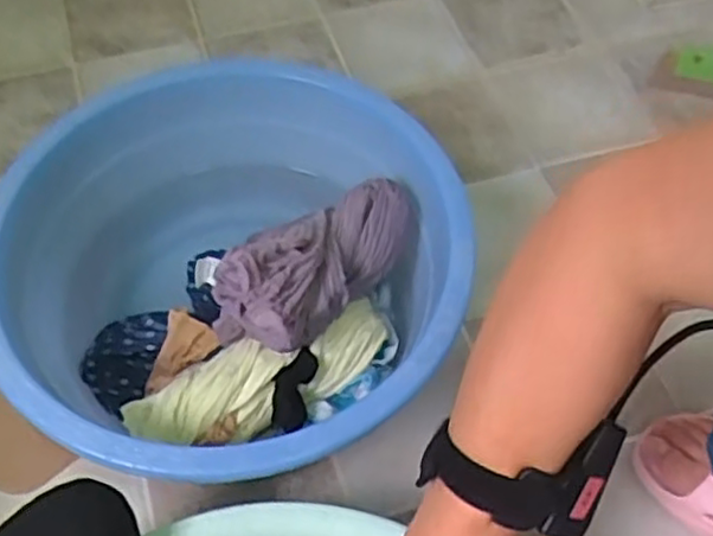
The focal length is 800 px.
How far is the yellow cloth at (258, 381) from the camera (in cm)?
60.4
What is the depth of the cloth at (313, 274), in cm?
61.1
